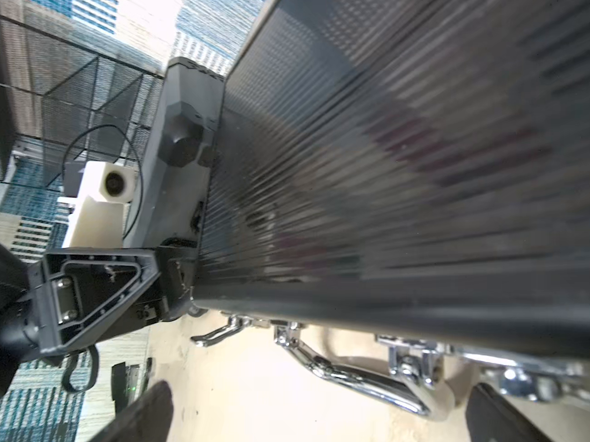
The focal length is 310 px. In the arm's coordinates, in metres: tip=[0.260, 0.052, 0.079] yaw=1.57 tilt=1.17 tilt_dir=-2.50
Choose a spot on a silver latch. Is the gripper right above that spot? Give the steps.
Silver latch: pixel (410, 363)
Where the gripper would land: (420, 391)
Error right in the image: about 0.006 m, ignoring height (the point only appears left of the landing spot because of the viewpoint)
Error up in the image: about 0.010 m
Image right, in the arm's axes = (cos(yaw), sin(yaw)) = (cos(1.57), sin(1.57)) = (0.001, 1.000)
Image up, in the arm's axes = (-sin(yaw), cos(yaw)) = (-1.000, 0.001)
Move = error right * image right + error up * image up = 0.006 * (0.001, 1.000) + 0.010 * (-1.000, 0.001) = (-0.010, 0.006) m
Target = tip + move = (0.260, 0.052) + (-0.010, 0.006) = (0.250, 0.058) m
Distance to move = sqrt((-0.010)^2 + 0.006^2) = 0.012 m
Lined up (within 0.02 m)? 0.012 < 0.02, so yes
